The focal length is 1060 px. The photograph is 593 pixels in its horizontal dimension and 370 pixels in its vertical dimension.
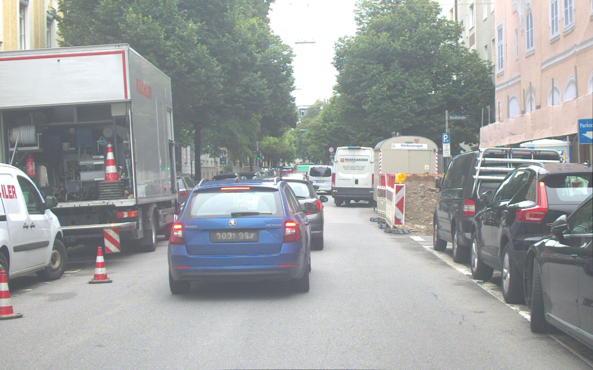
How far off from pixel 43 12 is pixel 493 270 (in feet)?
89.9

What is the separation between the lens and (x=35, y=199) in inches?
567

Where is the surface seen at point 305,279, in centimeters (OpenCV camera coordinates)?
(13, 116, 1259)

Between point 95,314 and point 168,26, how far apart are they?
2469 cm

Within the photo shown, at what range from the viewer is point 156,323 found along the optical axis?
10.8m

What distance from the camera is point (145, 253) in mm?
20916

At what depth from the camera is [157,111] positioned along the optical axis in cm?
1934

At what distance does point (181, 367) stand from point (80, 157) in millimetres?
13772

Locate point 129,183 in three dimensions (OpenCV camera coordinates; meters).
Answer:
(-2.99, 0.05, 19.12)

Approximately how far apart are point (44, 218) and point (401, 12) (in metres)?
43.3

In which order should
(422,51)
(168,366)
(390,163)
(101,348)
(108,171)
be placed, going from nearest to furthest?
(168,366), (101,348), (108,171), (390,163), (422,51)

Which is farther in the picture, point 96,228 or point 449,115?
point 449,115

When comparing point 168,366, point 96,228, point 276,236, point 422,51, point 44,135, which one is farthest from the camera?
point 422,51

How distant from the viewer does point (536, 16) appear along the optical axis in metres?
38.4

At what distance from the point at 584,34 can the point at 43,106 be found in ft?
60.1

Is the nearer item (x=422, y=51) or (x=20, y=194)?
(x=20, y=194)

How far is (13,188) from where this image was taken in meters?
13.7

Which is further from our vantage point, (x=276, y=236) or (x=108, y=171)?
(x=108, y=171)

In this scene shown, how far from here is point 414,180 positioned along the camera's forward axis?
102 feet

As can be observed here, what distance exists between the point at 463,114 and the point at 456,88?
4.48ft

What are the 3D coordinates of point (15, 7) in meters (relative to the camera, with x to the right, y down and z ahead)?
(-9.19, -5.70, 34.85)

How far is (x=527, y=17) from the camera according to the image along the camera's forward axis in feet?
132

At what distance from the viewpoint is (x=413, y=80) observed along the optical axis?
168ft
